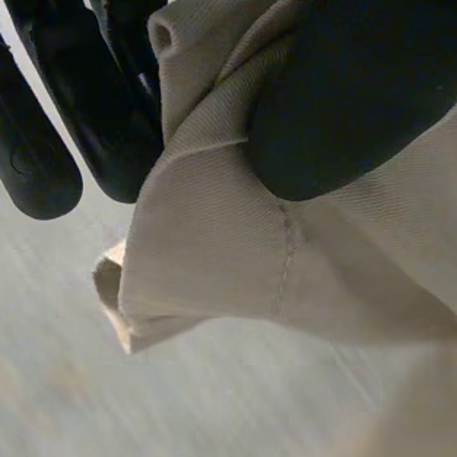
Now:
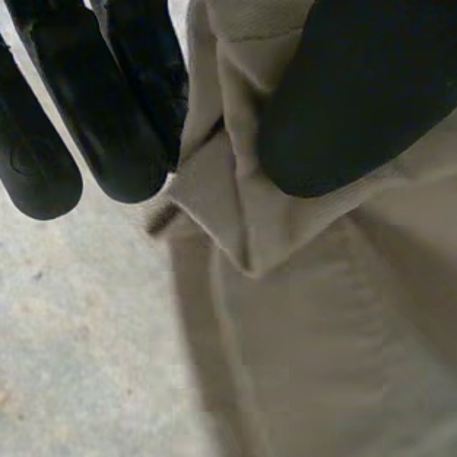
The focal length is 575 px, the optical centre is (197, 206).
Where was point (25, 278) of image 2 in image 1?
[99, 244]
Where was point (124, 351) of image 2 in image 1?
[205, 332]
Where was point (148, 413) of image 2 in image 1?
[228, 406]
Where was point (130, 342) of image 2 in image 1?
[212, 323]
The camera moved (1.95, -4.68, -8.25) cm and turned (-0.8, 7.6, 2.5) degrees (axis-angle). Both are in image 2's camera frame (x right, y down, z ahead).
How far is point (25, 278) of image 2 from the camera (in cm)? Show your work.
Same point in image 1: (99, 244)
Lens distortion: small
With the camera's turn undone = (99, 244) rotated by (0.8, -7.6, -2.5) degrees = (20, 243)
Parallax in y = 243 − 278 = -35 px
Pixels from centre = 243 − 206 = 37 px
Depth = (focal length × move down − pixels from centre × move ahead) ÷ parallax = (575 × (-4.68) − 37 × (-8.25)) ÷ (-35) = (-2691 − (-305.25)) ÷ (-35) = -2385.75 ÷ (-35) = 68.2 cm
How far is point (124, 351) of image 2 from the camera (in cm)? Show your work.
Same point in image 1: (205, 332)
Lens distortion: small
With the camera's turn undone = (205, 332) rotated by (0.8, -7.6, -2.5) degrees = (134, 326)
Parallax in y = 326 − 351 = -25 px
Pixels from centre = 326 − 206 = 120 px
Depth = (focal length × move down − pixels from centre × move ahead) ÷ parallax = (575 × (-4.68) − 120 × (-8.25)) ÷ (-25) = (-2691 − (-990)) ÷ (-25) = -1701 ÷ (-25) = 68.0 cm
